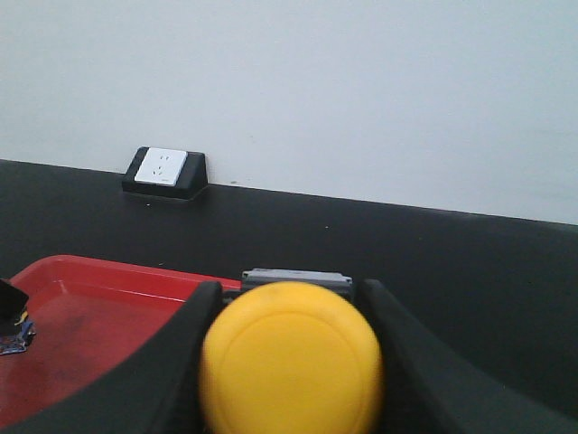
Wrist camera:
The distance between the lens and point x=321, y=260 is 27.1 inches.
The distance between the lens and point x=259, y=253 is 27.8 inches.
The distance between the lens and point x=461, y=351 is 20.5 inches.
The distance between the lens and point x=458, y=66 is 29.1 inches.
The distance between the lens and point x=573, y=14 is 26.1 inches.
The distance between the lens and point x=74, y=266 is 24.5 inches.
